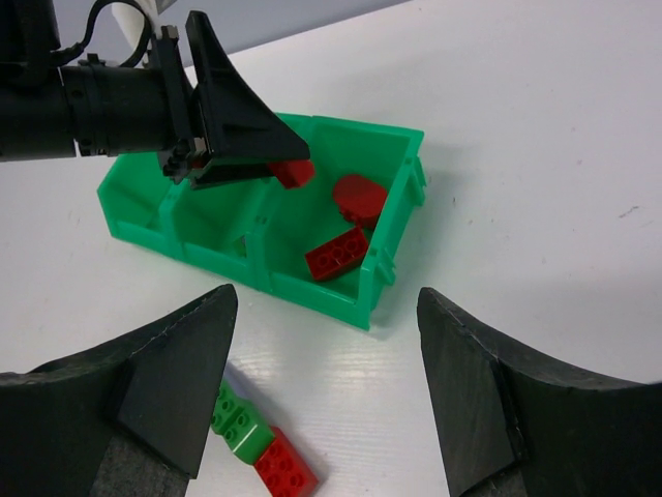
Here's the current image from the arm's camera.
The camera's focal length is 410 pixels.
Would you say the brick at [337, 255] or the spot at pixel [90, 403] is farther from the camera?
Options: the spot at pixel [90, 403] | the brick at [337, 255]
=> the brick at [337, 255]
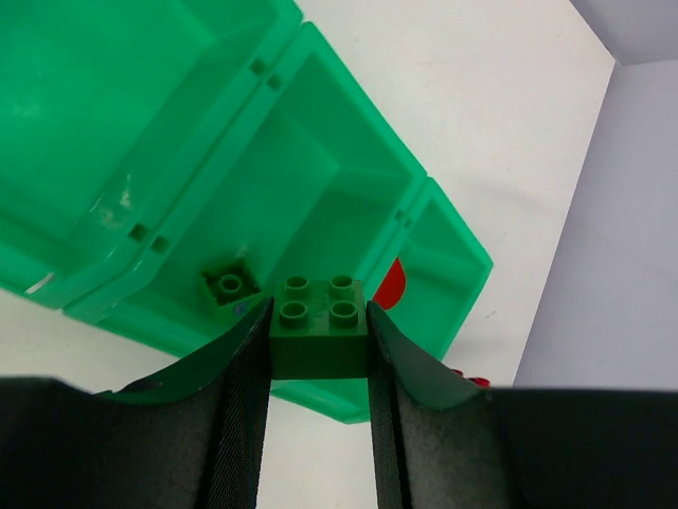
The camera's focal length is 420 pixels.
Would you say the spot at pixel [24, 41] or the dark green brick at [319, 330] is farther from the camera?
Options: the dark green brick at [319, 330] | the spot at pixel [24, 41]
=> the spot at pixel [24, 41]
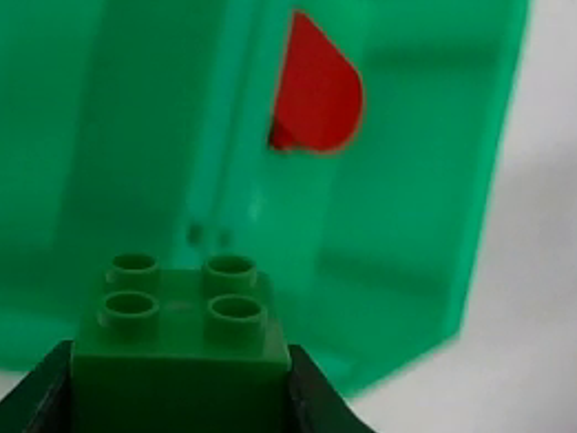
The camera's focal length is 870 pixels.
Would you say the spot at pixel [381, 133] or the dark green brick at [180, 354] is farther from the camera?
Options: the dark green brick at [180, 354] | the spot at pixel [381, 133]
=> the spot at pixel [381, 133]
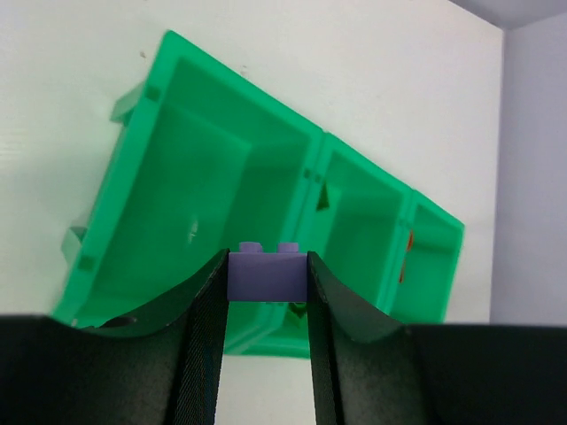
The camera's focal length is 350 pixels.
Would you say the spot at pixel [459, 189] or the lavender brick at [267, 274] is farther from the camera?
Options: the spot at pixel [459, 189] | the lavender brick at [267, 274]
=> the spot at pixel [459, 189]
